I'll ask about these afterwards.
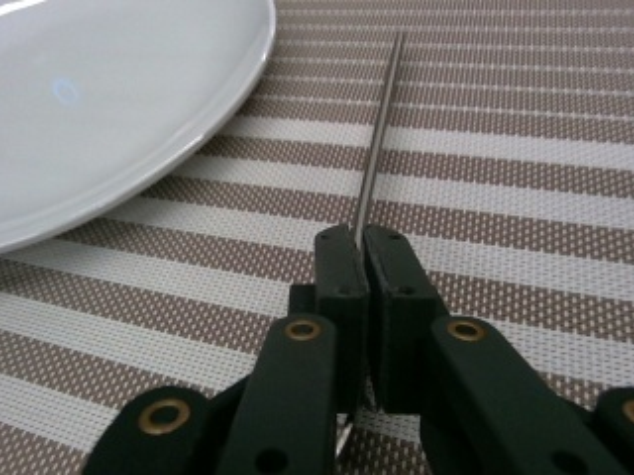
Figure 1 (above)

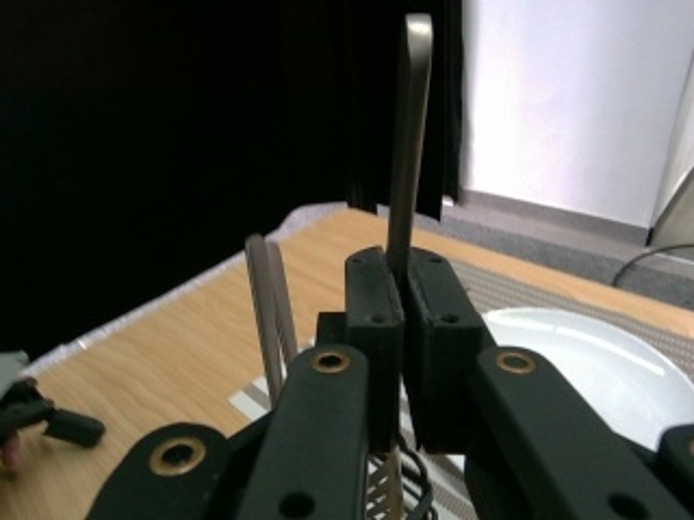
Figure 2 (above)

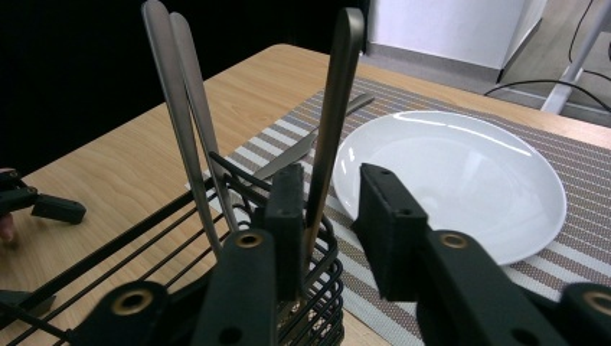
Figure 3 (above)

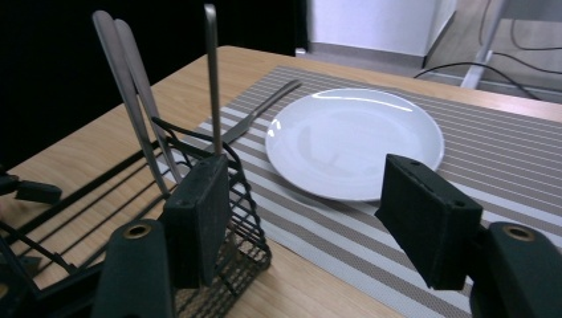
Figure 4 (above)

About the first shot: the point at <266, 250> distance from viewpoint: 13.4 cm
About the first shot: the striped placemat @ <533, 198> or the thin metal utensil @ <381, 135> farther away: the thin metal utensil
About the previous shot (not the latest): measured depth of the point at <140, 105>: 117.5 cm
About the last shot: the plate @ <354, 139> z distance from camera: 35.1 cm
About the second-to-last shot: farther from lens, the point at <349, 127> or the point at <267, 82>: the point at <267, 82>
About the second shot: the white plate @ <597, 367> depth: 38.0 cm
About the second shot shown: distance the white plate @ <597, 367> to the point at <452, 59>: 145.0 cm
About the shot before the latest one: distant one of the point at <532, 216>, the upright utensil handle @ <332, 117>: the point at <532, 216>
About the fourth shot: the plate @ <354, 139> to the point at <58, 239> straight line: 35.0 cm
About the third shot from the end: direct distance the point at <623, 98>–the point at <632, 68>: 9.0 cm
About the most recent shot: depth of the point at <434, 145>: 31.2 cm
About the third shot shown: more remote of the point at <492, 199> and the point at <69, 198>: the point at <69, 198>
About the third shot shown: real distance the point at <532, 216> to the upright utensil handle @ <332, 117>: 26.6 cm
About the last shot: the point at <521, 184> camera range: 27.9 cm
